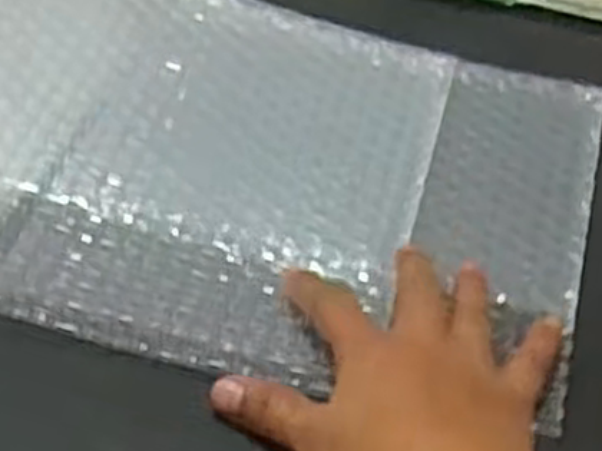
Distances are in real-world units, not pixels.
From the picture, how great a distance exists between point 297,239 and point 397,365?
107 millimetres

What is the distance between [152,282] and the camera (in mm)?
495

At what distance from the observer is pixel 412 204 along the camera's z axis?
21.04 inches

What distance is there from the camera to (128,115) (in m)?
0.549

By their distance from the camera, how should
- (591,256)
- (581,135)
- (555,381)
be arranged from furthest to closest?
1. (581,135)
2. (591,256)
3. (555,381)

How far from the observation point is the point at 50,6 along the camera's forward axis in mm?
585

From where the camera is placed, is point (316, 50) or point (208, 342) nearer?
point (208, 342)

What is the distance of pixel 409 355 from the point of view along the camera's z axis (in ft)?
1.401

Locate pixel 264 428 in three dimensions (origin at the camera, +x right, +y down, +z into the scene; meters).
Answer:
(-0.014, 0.080, 0.441)

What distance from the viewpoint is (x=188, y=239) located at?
50.9 cm

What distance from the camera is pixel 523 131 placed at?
0.580 metres

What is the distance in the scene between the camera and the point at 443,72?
0.601 m

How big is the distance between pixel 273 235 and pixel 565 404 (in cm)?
15.0

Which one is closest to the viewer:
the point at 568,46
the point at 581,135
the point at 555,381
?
the point at 555,381

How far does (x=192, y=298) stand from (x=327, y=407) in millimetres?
96

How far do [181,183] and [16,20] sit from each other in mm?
135

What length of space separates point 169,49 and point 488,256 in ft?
0.650

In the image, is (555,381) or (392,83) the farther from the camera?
(392,83)

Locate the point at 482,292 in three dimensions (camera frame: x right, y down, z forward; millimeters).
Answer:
(81, 30, 491)

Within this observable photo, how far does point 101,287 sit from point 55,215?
44mm

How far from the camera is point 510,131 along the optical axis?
0.579 m

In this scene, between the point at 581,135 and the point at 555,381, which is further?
the point at 581,135

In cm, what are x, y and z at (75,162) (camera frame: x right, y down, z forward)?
(-10.7, -3.0, 53.0)
